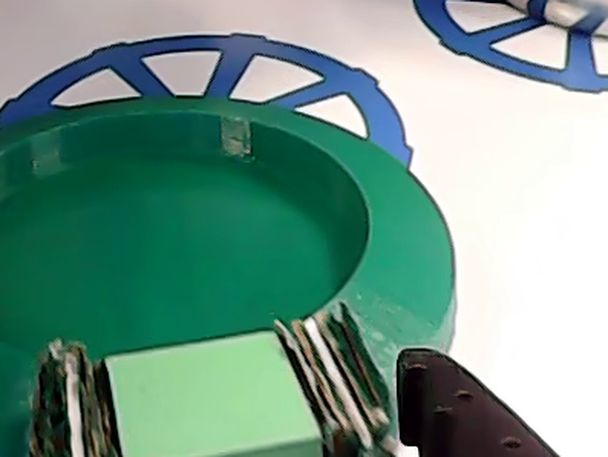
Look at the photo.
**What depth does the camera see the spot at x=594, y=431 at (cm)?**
19.2 centimetres

